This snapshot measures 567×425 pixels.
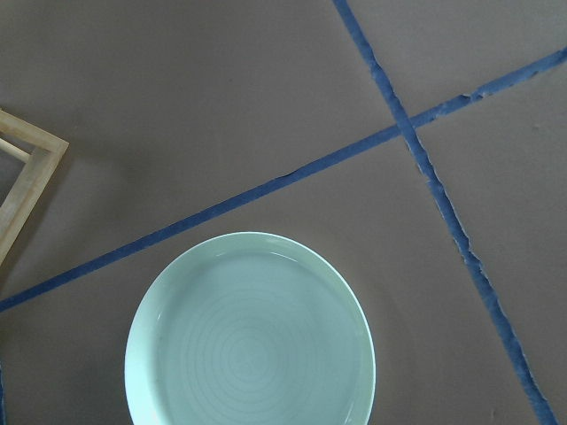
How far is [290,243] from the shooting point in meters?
0.317

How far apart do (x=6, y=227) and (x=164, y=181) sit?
0.156 metres

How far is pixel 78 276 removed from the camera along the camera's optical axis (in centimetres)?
36.3

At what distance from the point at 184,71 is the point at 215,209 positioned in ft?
0.450

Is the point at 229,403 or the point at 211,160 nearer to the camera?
the point at 229,403

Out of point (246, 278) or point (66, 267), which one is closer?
point (246, 278)

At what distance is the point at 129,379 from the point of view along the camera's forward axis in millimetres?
323

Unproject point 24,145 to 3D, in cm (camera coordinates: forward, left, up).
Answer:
(40.1, 25.3, 6.7)

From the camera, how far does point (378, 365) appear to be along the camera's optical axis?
0.948 ft

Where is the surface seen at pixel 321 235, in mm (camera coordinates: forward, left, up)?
(314, -29, -17)

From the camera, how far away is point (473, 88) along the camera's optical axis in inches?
12.08

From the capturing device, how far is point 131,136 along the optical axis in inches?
14.90

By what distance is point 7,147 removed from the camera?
0.393 metres

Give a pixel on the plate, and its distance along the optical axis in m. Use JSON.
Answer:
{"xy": [250, 332], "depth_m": 0.318}

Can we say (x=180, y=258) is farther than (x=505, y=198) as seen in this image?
Yes

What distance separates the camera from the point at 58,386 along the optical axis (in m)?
0.351

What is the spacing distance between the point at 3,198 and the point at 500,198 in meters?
0.445

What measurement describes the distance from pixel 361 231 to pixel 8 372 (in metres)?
0.336
